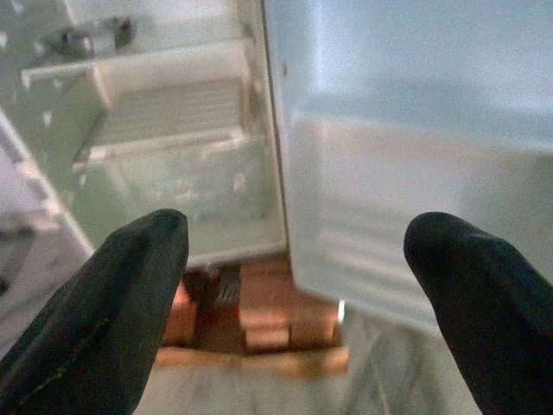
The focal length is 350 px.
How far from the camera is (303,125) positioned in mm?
421

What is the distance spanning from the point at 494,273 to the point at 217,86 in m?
0.801

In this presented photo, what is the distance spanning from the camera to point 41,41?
0.581 meters

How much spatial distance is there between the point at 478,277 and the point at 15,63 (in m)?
0.652

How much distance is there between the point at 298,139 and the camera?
17.02 inches

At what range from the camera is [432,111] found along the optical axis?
36.5 cm

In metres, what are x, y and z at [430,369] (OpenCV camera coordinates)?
(0.344, 0.362, 0.789)

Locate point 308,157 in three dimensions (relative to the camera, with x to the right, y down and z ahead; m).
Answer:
(0.040, -0.064, 0.450)

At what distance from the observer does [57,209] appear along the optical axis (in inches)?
23.79

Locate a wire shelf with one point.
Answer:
(165, 118)

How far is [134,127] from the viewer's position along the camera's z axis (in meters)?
0.687

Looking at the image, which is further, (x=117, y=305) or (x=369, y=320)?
(x=369, y=320)

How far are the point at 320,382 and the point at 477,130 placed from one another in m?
0.654

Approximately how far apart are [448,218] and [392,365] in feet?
2.715

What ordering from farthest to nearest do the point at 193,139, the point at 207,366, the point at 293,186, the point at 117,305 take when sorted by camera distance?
the point at 207,366 → the point at 193,139 → the point at 293,186 → the point at 117,305

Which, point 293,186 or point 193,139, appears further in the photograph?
point 193,139

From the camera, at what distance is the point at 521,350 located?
0.200ft

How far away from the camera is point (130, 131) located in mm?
676
